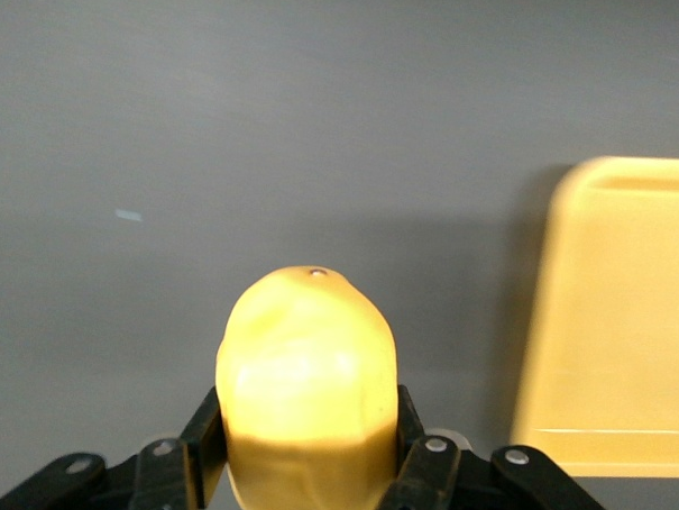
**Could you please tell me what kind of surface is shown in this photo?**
A plain, smooth grey surface.

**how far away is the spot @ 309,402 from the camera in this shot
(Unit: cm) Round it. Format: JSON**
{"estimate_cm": 11}

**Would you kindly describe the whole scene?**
A rounded yellow object sits between two black gripper fingers at the bottom of the photo. To the right, a yellow item with rounded corners, which looks like a tray, is partly out of view. Both are seen against a plain grey surface, with soft shadows and a small pale mark on the left.

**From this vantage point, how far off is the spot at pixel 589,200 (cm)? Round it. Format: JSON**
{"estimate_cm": 32}

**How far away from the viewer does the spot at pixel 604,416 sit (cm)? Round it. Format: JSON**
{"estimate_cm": 37}

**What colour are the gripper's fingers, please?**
The gripper's fingers are black.

